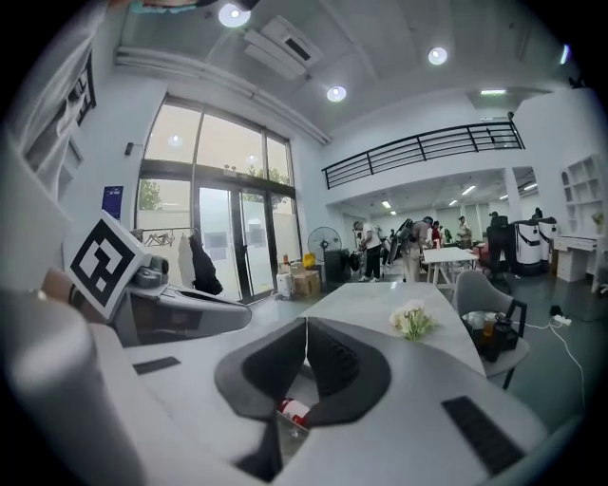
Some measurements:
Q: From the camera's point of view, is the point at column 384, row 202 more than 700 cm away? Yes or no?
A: no
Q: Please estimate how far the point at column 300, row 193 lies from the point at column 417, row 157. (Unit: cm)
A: Around 333.7 cm.
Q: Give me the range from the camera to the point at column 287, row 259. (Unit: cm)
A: I'd say 312.5 cm.
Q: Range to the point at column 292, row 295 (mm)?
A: 2805 mm.
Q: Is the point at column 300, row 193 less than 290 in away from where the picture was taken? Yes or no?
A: yes
